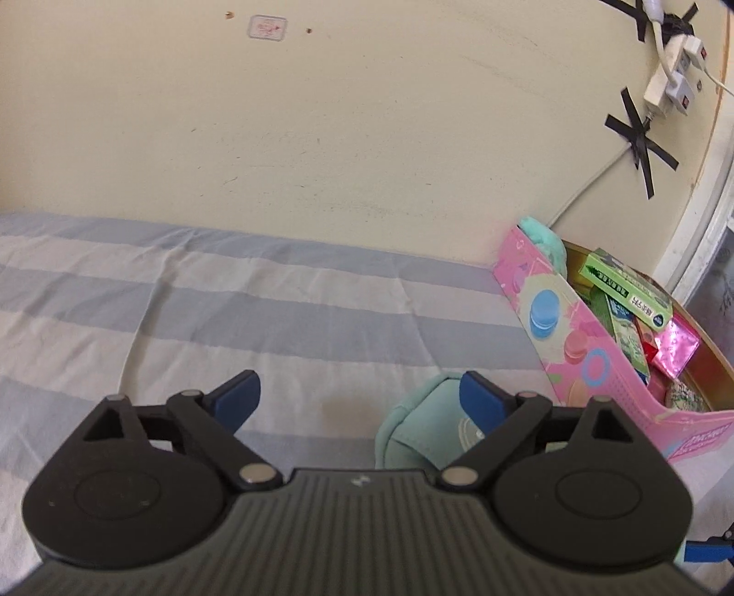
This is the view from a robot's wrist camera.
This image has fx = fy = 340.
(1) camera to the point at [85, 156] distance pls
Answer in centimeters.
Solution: roughly 26.3 centimeters
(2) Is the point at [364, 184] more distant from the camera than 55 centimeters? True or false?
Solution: false
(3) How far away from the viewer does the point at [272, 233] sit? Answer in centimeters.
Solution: roughly 36.5 centimeters
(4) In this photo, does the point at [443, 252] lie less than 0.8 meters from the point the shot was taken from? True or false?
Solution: true
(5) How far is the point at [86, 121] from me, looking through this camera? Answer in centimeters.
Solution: roughly 24.2 centimeters
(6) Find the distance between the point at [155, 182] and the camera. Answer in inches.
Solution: roughly 12.0 inches
